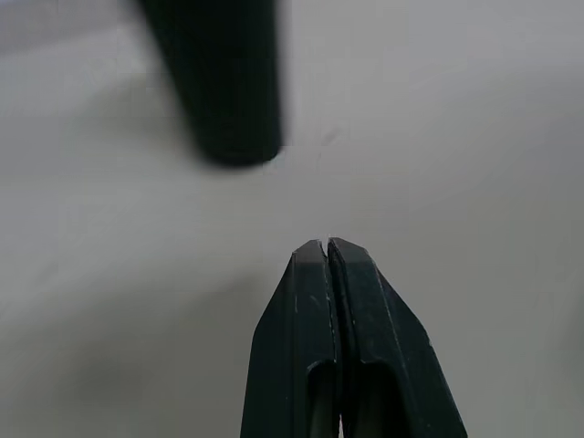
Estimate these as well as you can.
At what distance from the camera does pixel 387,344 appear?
6.0 centimeters

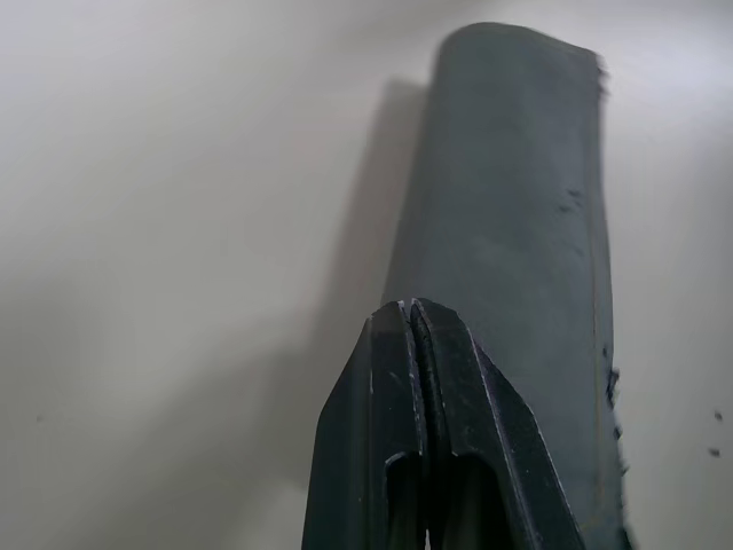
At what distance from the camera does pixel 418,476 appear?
6.0 centimeters

